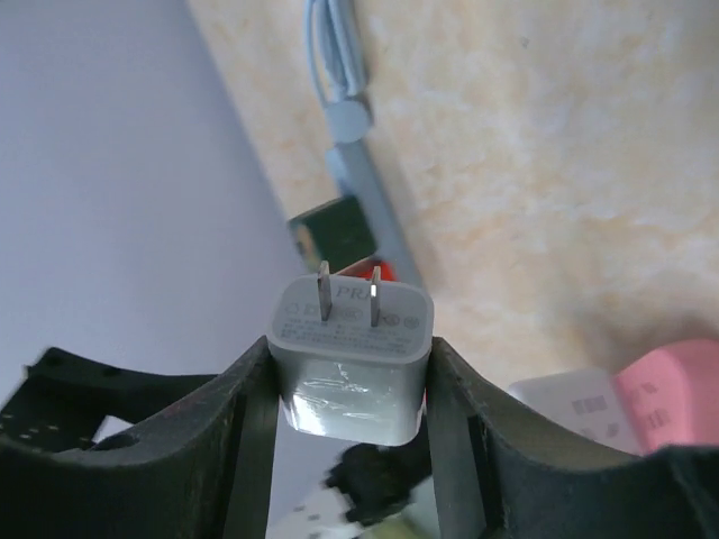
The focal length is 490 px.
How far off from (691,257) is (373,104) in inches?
10.46

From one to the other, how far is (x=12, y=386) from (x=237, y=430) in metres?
0.792

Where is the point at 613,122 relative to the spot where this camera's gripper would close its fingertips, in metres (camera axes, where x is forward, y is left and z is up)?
(0.076, -0.120, 0.090)

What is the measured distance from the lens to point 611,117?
0.224m

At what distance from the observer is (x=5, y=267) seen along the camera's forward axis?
2.262ft

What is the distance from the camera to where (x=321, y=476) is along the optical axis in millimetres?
917

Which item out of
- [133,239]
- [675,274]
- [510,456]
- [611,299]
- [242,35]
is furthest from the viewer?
[133,239]

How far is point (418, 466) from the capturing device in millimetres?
611

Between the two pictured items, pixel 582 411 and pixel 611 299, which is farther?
pixel 611 299

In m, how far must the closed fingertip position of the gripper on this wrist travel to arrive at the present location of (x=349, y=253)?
0.288

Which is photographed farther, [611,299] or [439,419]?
[611,299]

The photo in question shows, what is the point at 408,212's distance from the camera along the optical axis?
1.429 ft

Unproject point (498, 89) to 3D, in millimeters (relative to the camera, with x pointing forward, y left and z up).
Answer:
(277, -80, 104)

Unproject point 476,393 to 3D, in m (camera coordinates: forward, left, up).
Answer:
(0.094, -0.023, -0.024)

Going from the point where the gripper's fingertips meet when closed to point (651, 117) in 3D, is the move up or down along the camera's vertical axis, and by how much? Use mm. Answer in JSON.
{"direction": "up", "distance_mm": 88}

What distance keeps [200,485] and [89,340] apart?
77.9 centimetres

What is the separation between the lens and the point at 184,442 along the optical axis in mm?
69

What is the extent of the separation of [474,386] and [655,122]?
176mm

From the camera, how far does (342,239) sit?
0.431m

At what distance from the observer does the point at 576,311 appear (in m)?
0.305

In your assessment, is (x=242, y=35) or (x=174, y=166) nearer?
(x=242, y=35)

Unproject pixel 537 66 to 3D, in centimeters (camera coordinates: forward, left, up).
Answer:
(24.7, -9.2, 10.4)

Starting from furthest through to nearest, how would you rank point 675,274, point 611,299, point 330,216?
point 330,216 > point 611,299 > point 675,274

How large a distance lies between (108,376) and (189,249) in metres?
0.532

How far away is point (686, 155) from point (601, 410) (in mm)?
132

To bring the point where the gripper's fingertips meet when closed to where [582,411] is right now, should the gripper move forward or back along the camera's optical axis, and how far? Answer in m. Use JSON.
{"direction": "forward", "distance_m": 0.100}

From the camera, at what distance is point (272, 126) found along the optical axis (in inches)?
25.29
